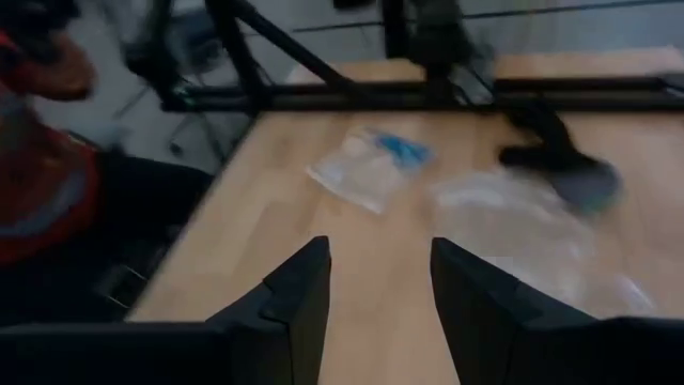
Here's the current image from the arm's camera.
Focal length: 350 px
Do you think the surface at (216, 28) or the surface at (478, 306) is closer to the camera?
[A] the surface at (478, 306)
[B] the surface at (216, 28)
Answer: [A]
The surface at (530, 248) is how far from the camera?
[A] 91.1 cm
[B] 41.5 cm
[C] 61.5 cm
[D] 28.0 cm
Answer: [B]
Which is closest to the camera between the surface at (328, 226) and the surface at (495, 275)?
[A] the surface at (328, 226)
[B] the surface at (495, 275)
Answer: [B]
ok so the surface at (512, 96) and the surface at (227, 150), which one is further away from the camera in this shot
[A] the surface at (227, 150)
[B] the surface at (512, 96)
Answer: [A]
